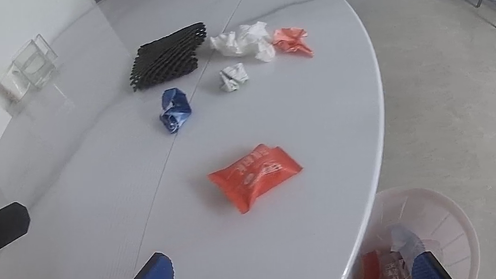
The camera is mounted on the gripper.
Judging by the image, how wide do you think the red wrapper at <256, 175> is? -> Close to 42 mm.
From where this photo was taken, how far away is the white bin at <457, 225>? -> That's 468 mm.
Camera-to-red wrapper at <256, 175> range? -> Estimated at 266 mm.
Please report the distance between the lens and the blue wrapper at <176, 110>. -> Its depth is about 337 mm.
